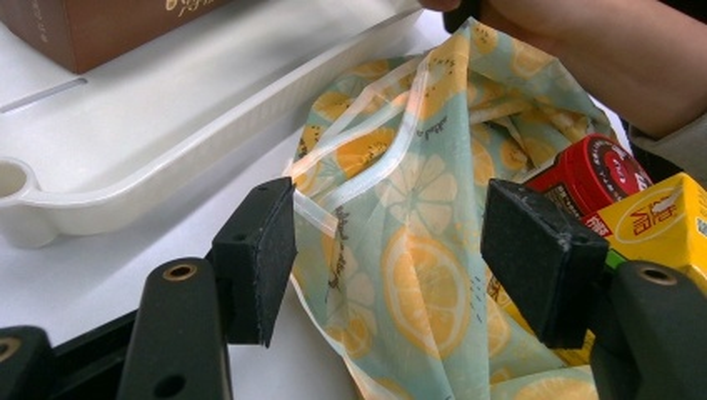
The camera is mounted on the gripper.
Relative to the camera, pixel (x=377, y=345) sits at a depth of 0.129 m.
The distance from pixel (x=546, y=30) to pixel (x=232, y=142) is 0.189 m.
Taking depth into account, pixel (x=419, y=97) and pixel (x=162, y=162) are 0.114 m apart.
